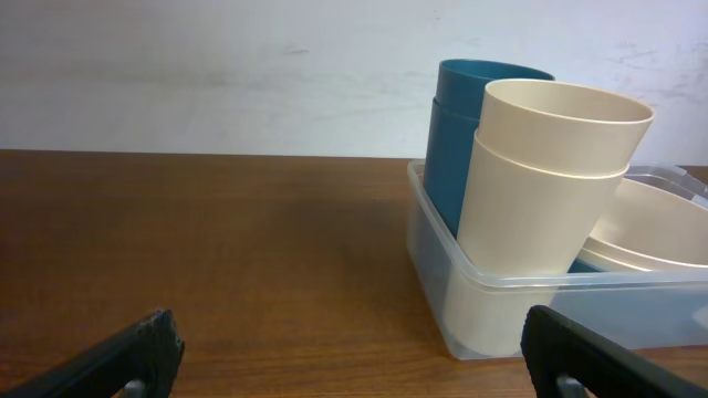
### What's the left-right separation from the fingertips to the container near (566, 127)? Roughly is fine.
Right 11 centimetres

### What's the left-right separation from the fingertips to the blue cup near (468, 93)? Roughly is fine.
Right 9 centimetres

### remaining TCP advance to the blue cup near (468, 93)? Roughly is fine.
21 centimetres

### How much more forward travel do the fingers need to be level with the container near (566, 127)? Roughly is fine.
11 centimetres

